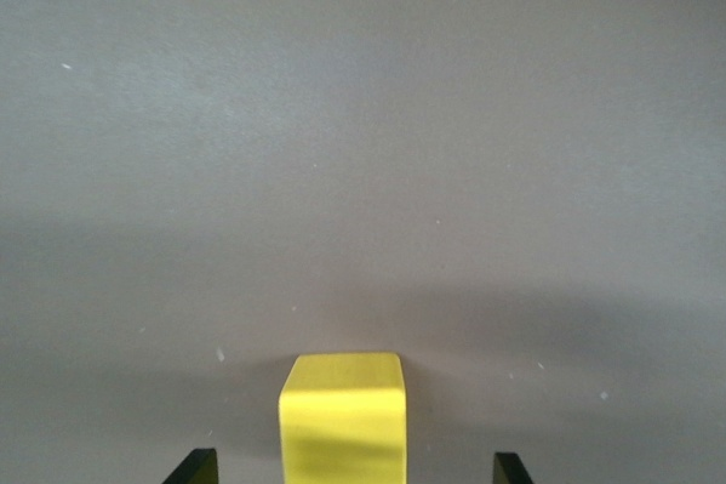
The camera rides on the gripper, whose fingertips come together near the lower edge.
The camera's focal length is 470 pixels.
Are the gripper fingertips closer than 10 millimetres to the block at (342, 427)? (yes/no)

No.

